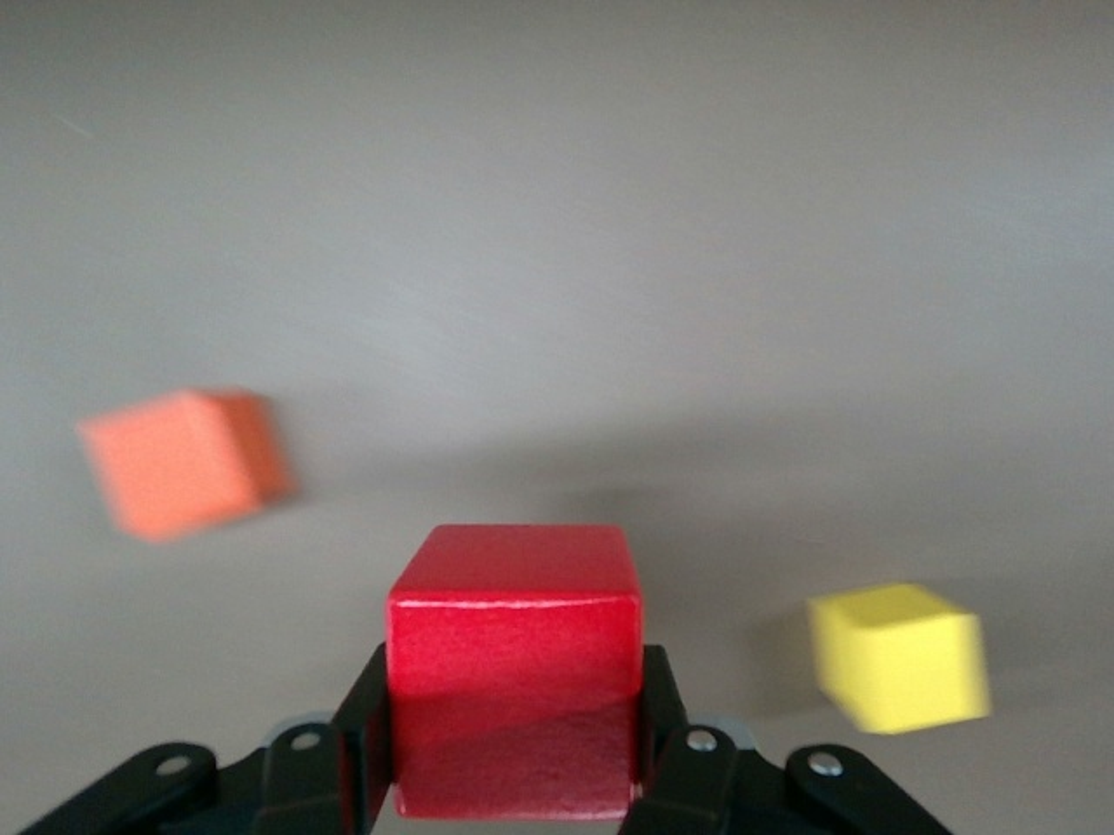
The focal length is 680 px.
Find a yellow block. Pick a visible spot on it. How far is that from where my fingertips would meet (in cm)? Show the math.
Where the fingertips would meet: pixel (520, 679), depth ≈ 16.4 cm
Yellow block: pixel (899, 651), depth ≈ 29.2 cm
Ahead = object depth − fingertip depth = 29.2 − 16.4 = 12.8 cm
Right of the fingertips ≈ 15.7 cm
Down from the fingertips ≈ 3.7 cm
Total distance = √(ahead² + right² + down²) = √(12.8² + 15.7² + 3.7²) = 20.6 cm
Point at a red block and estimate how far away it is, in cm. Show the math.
Location: (512, 618)
Edges: (389, 672), (641, 672)
Span in the image = 641 − 389 = 252 px
Real span ≈ 5.3 cm
Distance = focal length × real span / span in the image = 680 × 5.3 / 252 = 14.3 cm
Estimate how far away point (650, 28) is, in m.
0.318
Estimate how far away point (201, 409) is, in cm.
28.0
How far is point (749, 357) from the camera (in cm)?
33.3
